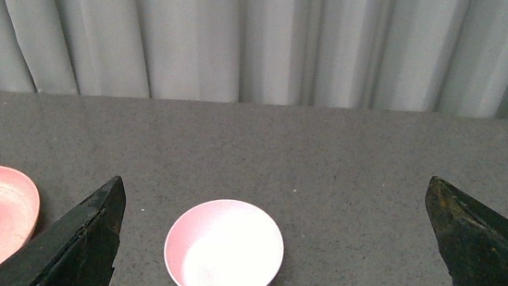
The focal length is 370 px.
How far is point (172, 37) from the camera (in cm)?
66.1
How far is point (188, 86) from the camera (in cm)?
71.3
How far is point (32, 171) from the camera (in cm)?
54.2
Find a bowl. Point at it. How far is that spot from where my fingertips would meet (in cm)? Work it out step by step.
Where the fingertips would meet: pixel (267, 186), depth ≈ 10.0 cm
Bowl: pixel (224, 246), depth ≈ 43.0 cm
Ahead = object depth - fingertip depth = 43.0 - 10.0 = 33.0 cm
Right of the fingertips ≈ -2.4 cm
Down from the fingertips ≈ 14.5 cm
Distance = √(ahead² + right² + down²) = √(33.0² + (-2.4)² + 14.5²) = 36.1 cm
